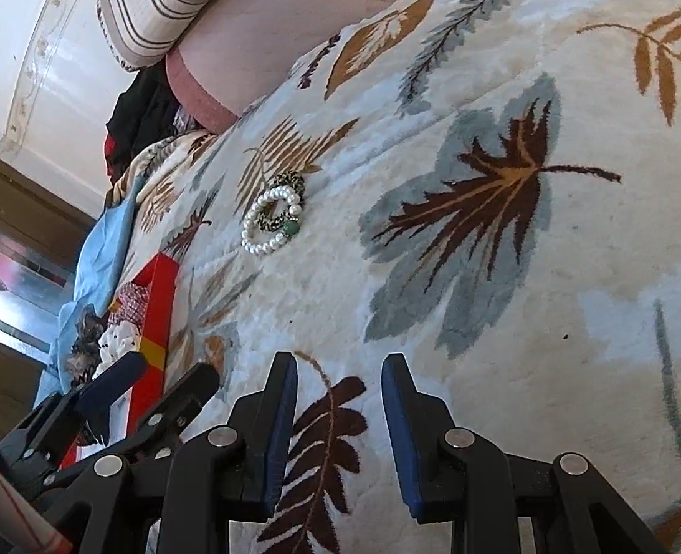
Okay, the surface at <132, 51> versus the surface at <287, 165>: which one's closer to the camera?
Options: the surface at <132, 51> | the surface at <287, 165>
the surface at <287, 165>
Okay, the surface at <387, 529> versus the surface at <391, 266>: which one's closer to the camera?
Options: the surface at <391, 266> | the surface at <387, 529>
the surface at <387, 529>
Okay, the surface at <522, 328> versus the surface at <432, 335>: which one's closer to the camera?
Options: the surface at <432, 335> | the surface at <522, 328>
the surface at <522, 328>
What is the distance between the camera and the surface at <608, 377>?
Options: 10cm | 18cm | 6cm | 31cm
10cm
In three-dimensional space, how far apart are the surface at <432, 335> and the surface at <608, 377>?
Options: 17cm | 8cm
8cm
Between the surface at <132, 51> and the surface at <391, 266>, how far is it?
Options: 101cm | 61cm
61cm
